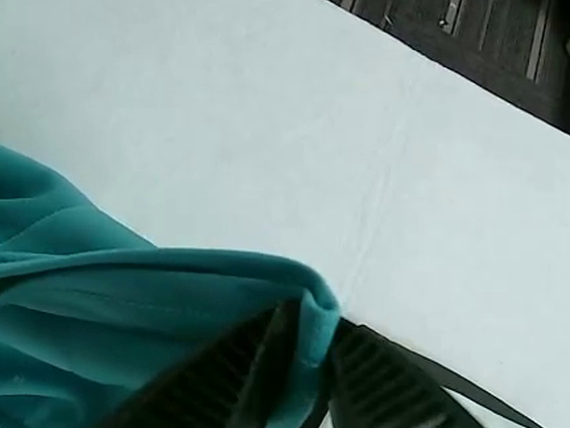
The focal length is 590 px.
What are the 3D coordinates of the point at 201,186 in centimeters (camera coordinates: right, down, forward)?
(-4.4, -1.4, 31.7)

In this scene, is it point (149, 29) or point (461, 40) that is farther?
point (461, 40)

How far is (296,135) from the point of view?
13.43 inches

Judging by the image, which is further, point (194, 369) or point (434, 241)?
point (434, 241)

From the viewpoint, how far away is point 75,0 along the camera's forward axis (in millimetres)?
329

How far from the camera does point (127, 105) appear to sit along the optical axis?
320 millimetres

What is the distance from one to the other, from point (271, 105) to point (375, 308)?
0.129 m

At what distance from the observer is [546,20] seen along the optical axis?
4.769 ft

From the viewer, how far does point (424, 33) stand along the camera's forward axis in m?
1.339

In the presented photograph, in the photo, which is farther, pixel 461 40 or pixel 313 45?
pixel 461 40

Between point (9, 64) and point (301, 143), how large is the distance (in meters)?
0.151

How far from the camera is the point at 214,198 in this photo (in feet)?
1.040

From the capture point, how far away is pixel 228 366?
0.112 m

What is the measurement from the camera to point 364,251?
0.331 meters

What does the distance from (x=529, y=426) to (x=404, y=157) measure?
0.167m

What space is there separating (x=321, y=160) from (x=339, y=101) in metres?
0.041

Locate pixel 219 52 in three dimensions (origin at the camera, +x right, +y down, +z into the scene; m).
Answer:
(-0.036, -0.091, 0.344)
